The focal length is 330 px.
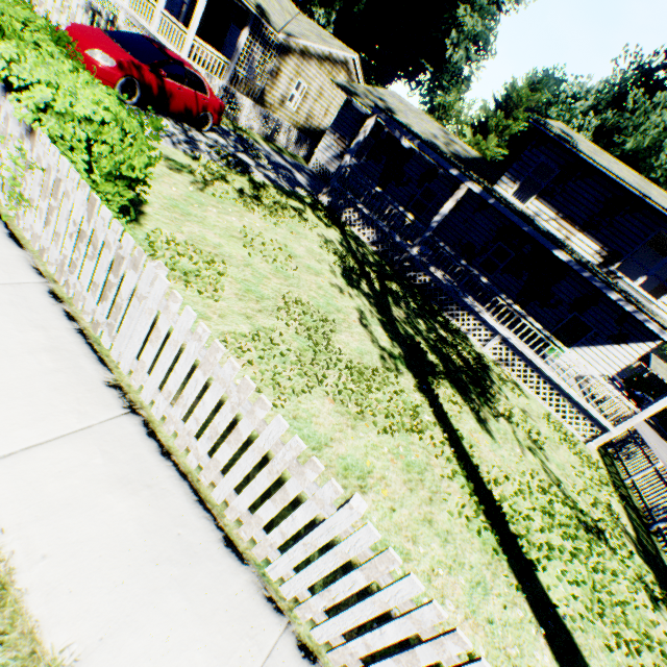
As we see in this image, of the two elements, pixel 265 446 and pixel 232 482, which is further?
pixel 232 482

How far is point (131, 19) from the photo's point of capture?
53.9 feet

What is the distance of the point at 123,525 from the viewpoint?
8.00ft

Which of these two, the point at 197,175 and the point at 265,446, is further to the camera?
the point at 197,175

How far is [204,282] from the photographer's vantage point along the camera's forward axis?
5379 mm

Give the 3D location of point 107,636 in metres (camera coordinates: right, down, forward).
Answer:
(-1.36, 1.82, 2.01)

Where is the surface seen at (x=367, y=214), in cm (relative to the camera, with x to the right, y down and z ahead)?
(150, -528, 1477)

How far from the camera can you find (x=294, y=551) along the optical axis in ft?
8.48

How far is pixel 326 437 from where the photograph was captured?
4520mm

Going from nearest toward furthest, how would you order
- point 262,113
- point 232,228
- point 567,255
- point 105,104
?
point 105,104 → point 232,228 → point 567,255 → point 262,113

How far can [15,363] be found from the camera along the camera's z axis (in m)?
2.79

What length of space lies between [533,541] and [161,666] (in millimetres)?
5813

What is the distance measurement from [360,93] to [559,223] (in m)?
12.9

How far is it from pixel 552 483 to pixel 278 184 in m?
13.1

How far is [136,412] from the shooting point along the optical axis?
3104 mm

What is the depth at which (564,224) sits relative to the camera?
15.6m

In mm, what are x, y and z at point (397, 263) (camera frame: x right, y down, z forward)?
(2802, -3075, 14578)

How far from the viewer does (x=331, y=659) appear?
2582mm

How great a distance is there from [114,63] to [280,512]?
11330 millimetres

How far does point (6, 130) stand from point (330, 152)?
63.5ft

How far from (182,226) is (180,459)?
15.8 ft

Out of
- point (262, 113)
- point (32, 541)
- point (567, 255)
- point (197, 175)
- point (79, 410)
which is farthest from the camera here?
point (262, 113)
